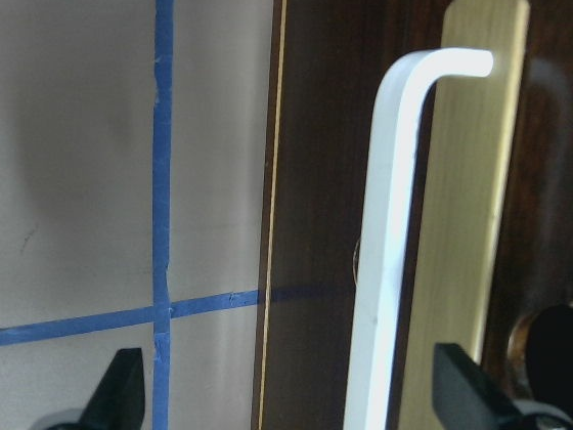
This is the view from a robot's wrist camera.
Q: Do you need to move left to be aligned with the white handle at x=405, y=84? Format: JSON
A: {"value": false}
